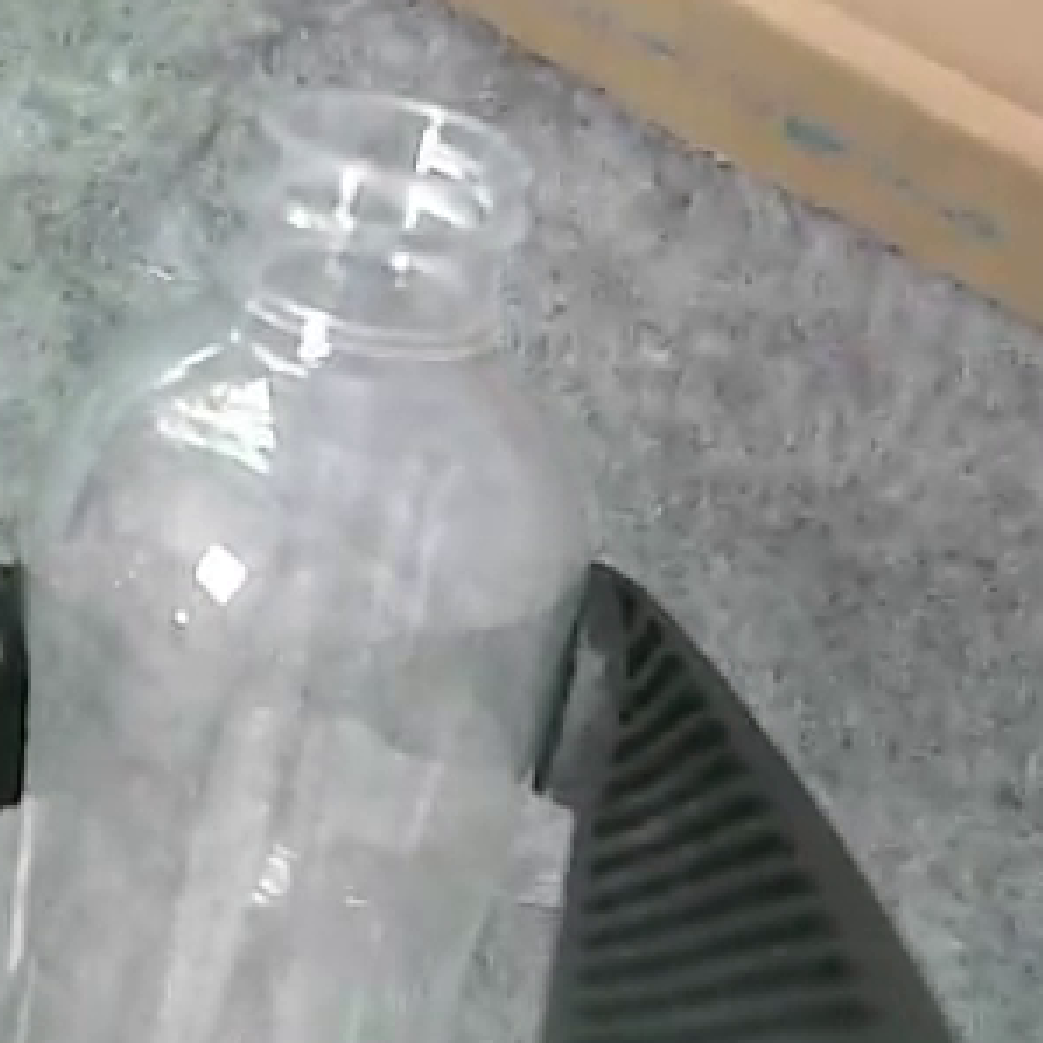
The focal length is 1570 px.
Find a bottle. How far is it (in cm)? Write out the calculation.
Location: (302, 533)
Edges: (30, 637), (556, 684)
Apparent size = √((556 - 30)² + (684 - 637)²) = 528 px
True size ≈ 4.4 cm
Distance from the camera = focal length × true size / apparent size = 1570 × 4.4 / 528 = 13.1 cm
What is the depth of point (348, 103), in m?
0.228
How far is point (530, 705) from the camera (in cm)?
13.3
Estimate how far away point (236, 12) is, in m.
0.230
